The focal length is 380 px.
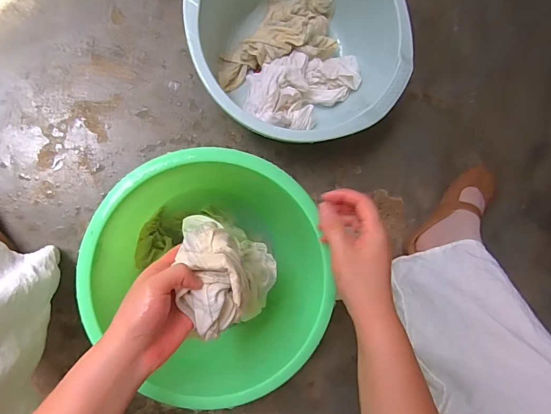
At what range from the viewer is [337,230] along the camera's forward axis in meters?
0.391

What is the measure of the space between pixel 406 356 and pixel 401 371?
15 millimetres

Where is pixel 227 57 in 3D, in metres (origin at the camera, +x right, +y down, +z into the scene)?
(-0.097, -0.284, 0.721)

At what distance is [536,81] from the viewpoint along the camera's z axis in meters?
0.844

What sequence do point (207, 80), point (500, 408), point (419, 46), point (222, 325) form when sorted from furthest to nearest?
point (419, 46) > point (207, 80) > point (500, 408) > point (222, 325)

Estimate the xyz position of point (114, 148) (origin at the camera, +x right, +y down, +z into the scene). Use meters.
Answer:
(-0.311, -0.111, 0.699)

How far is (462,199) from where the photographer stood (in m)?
0.771

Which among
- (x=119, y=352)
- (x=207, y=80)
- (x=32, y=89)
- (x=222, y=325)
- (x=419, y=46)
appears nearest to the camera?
(x=119, y=352)

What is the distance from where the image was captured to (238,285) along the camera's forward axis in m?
0.373

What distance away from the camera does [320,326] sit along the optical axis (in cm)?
47.3

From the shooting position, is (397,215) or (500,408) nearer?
(500,408)

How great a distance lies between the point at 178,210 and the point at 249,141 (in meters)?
0.199

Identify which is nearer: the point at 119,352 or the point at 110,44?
the point at 119,352

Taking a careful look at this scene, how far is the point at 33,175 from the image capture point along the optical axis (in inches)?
26.25

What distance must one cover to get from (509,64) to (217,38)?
602mm

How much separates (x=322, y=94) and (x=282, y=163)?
5.83 inches

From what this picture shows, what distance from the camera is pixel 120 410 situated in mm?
313

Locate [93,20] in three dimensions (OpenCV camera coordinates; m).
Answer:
(-0.346, -0.351, 0.688)

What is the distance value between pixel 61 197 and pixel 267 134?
0.406 meters

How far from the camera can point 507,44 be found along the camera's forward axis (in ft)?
2.737

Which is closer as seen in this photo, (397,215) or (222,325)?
(222,325)

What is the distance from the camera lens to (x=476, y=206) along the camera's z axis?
749mm

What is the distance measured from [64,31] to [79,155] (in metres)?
0.230
